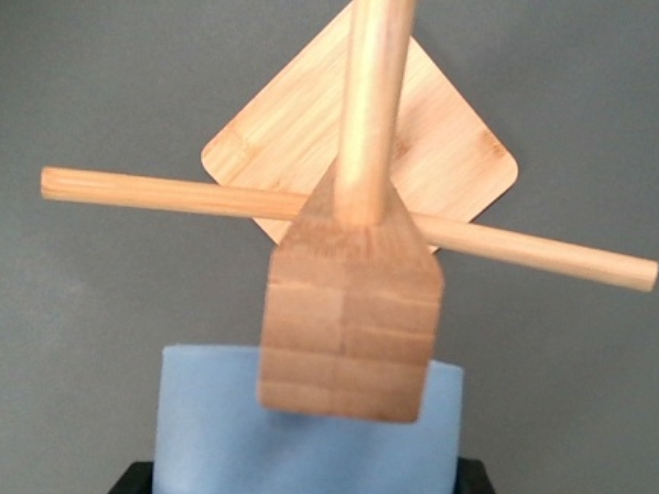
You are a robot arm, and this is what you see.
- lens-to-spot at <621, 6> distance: 16 inches
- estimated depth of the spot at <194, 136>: 17 inches
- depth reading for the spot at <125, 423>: 18 inches
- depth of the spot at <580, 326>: 17 inches
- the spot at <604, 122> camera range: 16 inches
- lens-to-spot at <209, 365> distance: 5 inches
